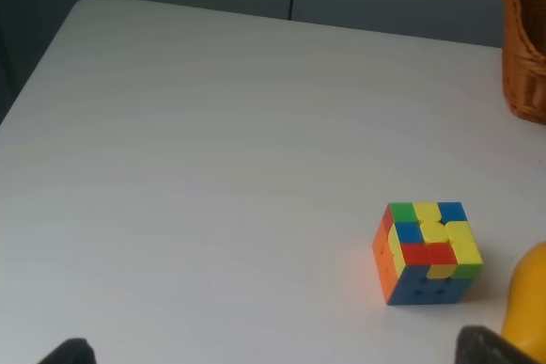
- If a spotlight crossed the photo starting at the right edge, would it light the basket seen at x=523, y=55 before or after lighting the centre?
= before
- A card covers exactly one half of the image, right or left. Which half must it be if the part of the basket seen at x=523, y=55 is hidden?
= right
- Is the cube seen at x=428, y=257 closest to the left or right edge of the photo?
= right
